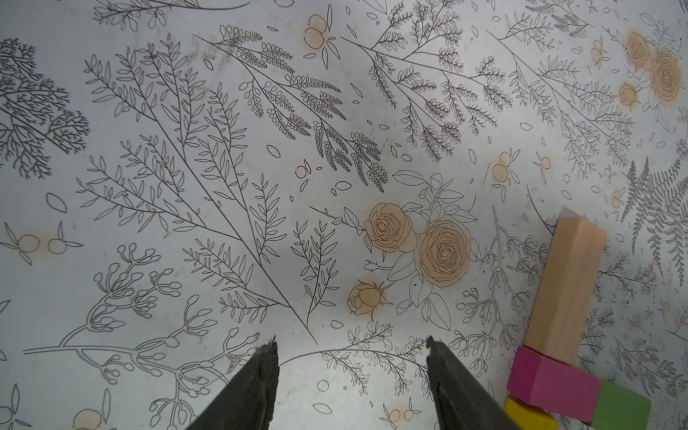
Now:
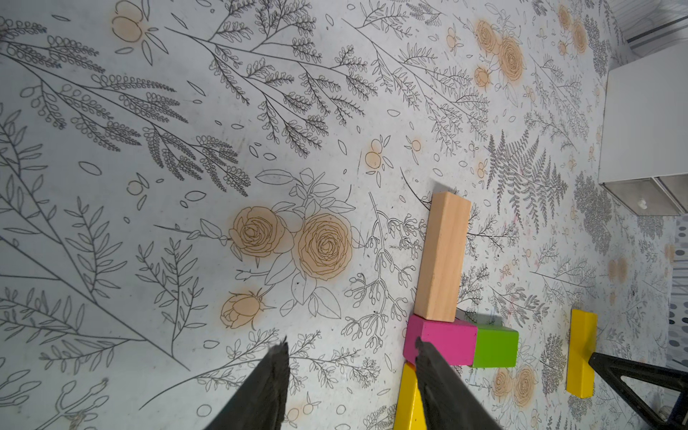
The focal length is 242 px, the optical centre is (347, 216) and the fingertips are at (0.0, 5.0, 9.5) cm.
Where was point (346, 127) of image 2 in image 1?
[478, 137]
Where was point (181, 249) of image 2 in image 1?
[326, 231]
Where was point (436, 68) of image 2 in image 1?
[577, 83]
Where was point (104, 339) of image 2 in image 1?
[261, 298]
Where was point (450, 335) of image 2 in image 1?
[570, 381]
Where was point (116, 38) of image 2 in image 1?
[306, 45]
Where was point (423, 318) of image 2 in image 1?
[540, 353]
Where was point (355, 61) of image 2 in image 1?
[494, 71]
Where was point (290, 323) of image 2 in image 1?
[404, 323]
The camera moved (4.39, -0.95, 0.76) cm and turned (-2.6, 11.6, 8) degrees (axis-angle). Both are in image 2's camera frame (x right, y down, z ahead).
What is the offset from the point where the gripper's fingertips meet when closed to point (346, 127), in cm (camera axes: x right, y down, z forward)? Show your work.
Same point in image 1: (478, 137)
Lens distortion: small
With the camera's turn undone = (478, 137) rotated by (2.6, -11.6, -8) degrees = (410, 118)
Shift in x = 410 − 346 = 64 px
Pixels from centre = 410 − 347 = 63 px
Depth = (focal length × move right − pixels from centre × move ahead) / shift = (242 × 4.39 − 63 × 0.76) / 64 = (1062.38 − 47.88) / 64 = 1014.5 / 64 = 15.9 cm
Right of the camera ≈ 0.0 cm
Down from the camera ≈ -5.4 cm
From the fingertips = (right, down, depth) − fingertips = (0.0, -5.4, 15.9) − (0.0, 5.0, 9.5) = (0.0, -10.4, 6.4) cm
Between the fingers? no
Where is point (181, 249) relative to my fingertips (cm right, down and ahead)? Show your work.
Same point in image 1: (326, 231)
Lens distortion: small
With the camera's turn undone = (326, 231) rotated by (2.6, -11.6, -8) degrees = (277, 227)
Shift in x = 277 − 181 = 96 px
Pixels from centre = 277 − 347 = -70 px
Depth = (focal length × move right − pixels from centre × move ahead) / shift = (242 × 4.39 − (-70) × 0.76) / 96 = (1062.38 − (-53.2)) / 96 = 1115.58 / 96 = 11.6 cm
Right of the camera = (x − centre x) × depth / focal length = (181 − 347) × 11.6 / 242 = -8.0 cm
Down from the camera = (y − centre y) × depth / focal length = (249 − 216) × 11.6 / 242 = 1.6 cm
From the fingertips = (right, down, depth) − fingertips = (-8.0, 1.6, 11.6) − (0.0, 5.0, 9.5) = (-8.0, -3.4, 2.1) cm
Between the fingers? no
